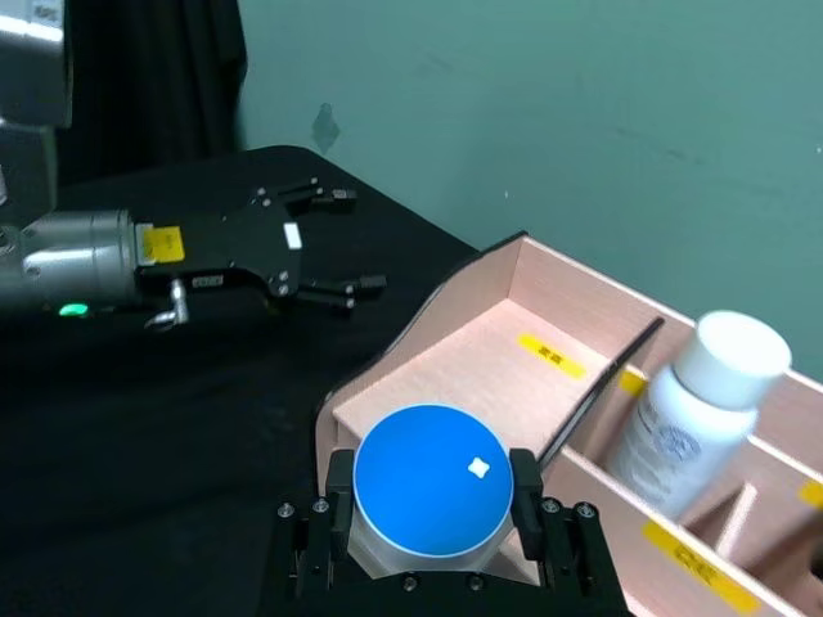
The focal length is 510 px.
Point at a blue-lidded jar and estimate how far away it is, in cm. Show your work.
Pixel: (453, 523)
Endpoints: (355, 489), (512, 489)
Size in the image = 512 − 355 = 157 px
Physical size ≈ 4.5 cm
Distance from the camera = focal length × physical size / size in the image = 510 × 4.5 / 157 = 14.6 cm
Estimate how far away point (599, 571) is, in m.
0.118
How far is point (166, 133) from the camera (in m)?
0.861
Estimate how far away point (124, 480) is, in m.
0.330
